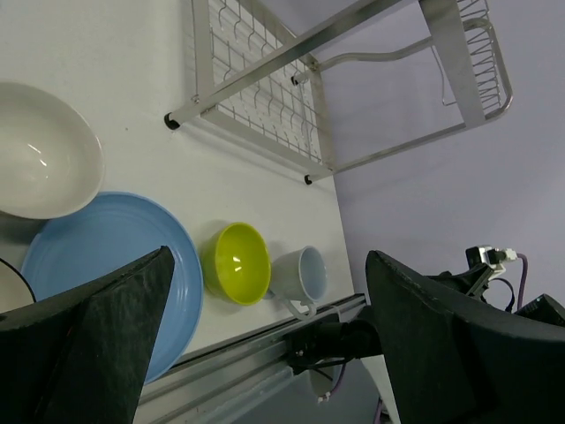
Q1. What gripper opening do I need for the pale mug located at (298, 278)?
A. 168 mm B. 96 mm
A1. B.

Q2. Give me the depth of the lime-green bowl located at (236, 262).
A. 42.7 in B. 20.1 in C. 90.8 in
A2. B.

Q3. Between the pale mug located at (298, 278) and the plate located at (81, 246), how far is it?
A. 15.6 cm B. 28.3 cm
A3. B.

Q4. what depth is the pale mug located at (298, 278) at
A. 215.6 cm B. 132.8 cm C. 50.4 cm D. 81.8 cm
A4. C.

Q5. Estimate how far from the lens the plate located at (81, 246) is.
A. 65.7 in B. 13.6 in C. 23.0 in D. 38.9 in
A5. B.

